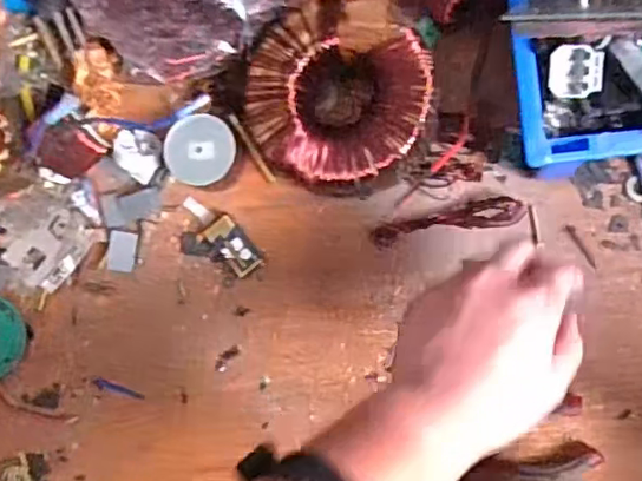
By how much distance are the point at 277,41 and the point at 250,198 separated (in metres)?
0.120

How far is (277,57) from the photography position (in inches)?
19.30

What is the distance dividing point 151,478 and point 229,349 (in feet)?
0.386

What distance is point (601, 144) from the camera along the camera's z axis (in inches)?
16.61

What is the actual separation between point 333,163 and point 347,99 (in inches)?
3.80

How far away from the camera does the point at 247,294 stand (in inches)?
21.31

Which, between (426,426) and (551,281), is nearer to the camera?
(426,426)

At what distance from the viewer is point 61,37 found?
57.6 cm

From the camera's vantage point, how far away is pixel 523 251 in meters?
0.388

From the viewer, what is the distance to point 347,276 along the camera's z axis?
52.6 centimetres

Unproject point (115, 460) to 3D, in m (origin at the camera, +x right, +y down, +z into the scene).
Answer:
(-0.162, 0.173, 0.550)

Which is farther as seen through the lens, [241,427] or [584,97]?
[241,427]

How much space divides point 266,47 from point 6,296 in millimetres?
293

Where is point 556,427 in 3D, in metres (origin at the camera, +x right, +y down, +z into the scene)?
(0.166, 0.132, 0.491)

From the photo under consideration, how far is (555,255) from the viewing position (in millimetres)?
500

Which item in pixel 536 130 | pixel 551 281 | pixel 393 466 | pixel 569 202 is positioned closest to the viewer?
pixel 393 466

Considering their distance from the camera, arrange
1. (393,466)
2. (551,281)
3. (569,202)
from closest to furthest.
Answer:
1. (393,466)
2. (551,281)
3. (569,202)

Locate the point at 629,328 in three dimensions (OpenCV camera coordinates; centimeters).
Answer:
(21.8, 6.2, 49.2)

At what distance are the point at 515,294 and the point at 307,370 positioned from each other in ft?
0.710

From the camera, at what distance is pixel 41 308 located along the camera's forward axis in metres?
0.567

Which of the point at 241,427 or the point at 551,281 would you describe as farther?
the point at 241,427

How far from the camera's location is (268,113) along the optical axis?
0.490m

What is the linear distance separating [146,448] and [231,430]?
71mm
